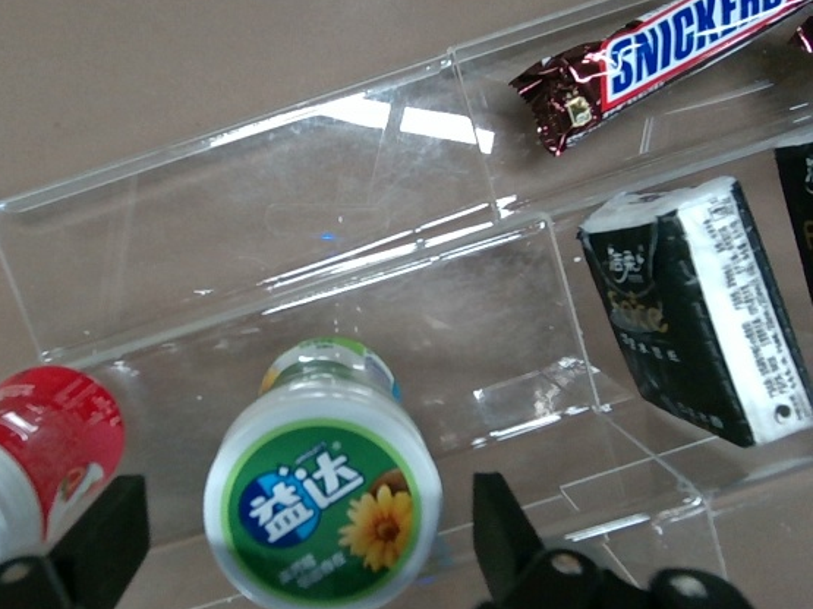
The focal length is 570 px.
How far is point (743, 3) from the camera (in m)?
0.233
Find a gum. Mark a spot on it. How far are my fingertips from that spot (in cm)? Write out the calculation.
Where the fingertips would meet: at (315, 480), depth ~ 15.5 cm
Gum: at (323, 516), depth ~ 12.7 cm
Ahead = object depth - fingertip depth = 12.7 - 15.5 = -2.8 cm
Right of the fingertips ~ 0.3 cm
Down from the fingertips ~ -0.1 cm
Total distance = sqrt(ahead**2 + right**2 + down**2) = sqrt((-2.8)**2 + 0.3**2 + (-0.1)**2) = 2.8 cm
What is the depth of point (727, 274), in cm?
15.0
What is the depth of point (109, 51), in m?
0.285
